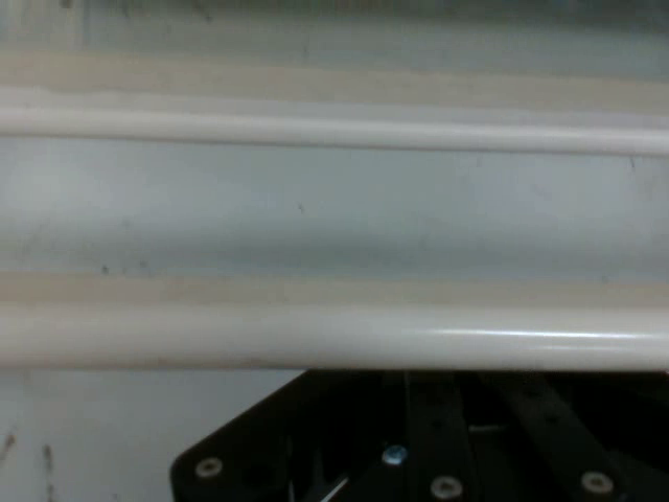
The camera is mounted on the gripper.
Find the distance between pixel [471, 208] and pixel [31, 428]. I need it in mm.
Estimated: 208 mm.
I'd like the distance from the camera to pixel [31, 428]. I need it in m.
Close to 0.248 m.
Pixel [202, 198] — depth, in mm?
It's 283 mm away.
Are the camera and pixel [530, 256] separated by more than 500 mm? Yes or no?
no
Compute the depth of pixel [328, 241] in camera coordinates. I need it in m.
Somewhere near 0.285 m.
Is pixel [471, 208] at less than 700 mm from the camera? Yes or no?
yes
